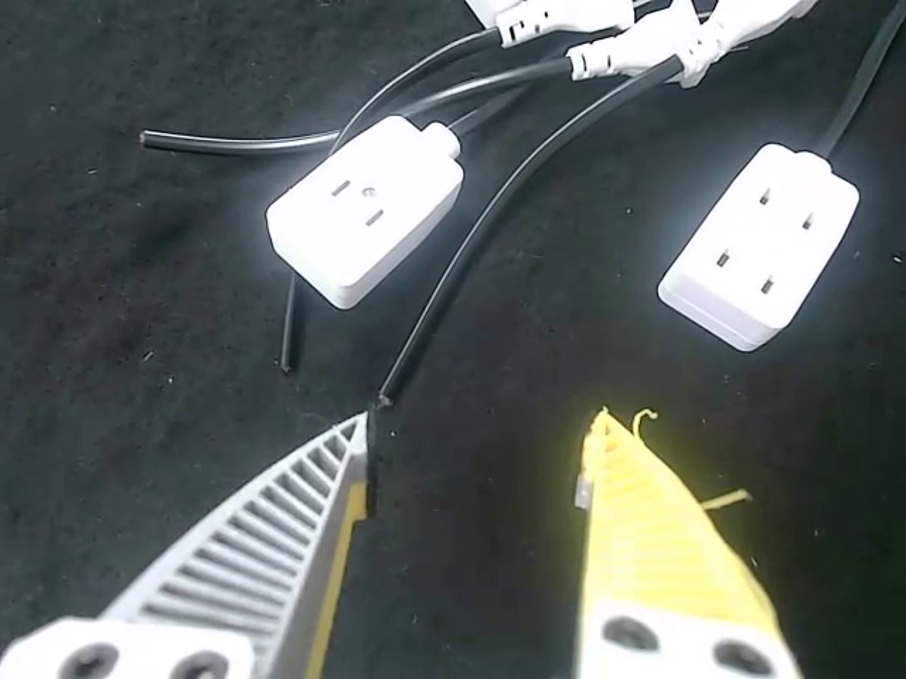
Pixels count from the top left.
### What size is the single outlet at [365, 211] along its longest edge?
5.7 cm.

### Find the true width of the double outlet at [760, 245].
2.9 cm.

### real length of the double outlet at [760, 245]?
5.5 cm.

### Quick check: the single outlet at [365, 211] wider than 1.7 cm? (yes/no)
Yes.

